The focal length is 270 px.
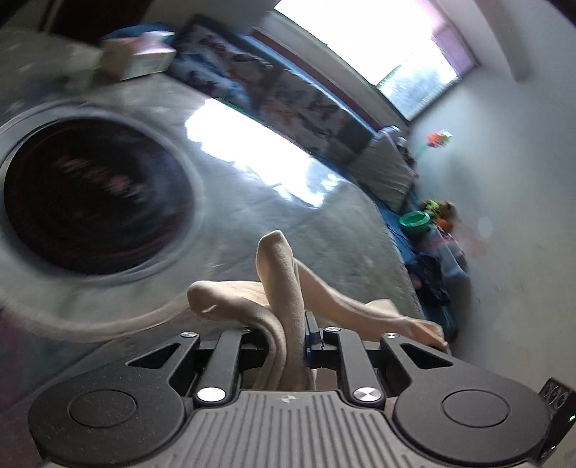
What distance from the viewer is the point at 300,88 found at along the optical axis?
5.194 ft

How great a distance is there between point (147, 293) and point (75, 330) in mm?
71

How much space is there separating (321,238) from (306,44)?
2422mm

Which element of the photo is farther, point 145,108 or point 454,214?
point 454,214

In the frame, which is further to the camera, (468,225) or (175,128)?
(468,225)

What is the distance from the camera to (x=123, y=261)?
0.197m

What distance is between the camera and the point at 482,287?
1669 mm

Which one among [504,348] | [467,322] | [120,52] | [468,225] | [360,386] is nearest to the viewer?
[360,386]

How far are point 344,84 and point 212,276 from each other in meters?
2.710

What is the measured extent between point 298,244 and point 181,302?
20.2 centimetres

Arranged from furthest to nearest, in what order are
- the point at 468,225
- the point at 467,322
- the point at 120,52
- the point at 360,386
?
the point at 468,225
the point at 467,322
the point at 120,52
the point at 360,386

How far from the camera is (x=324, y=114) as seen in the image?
1.739m

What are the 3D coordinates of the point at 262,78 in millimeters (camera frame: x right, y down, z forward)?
(-192, -1152, 1503)

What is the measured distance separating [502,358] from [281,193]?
196.6cm

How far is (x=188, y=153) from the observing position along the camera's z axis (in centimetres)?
33.7

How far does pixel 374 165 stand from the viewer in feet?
6.776

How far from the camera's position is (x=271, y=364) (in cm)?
10.2

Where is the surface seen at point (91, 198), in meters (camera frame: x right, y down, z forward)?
(-0.193, -0.053, 0.203)

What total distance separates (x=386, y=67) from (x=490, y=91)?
4.011ft

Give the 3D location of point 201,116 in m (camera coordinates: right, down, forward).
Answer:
(-0.162, -0.244, 0.418)

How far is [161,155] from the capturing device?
0.299 meters

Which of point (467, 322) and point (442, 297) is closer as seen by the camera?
point (442, 297)

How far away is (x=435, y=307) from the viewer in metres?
1.481
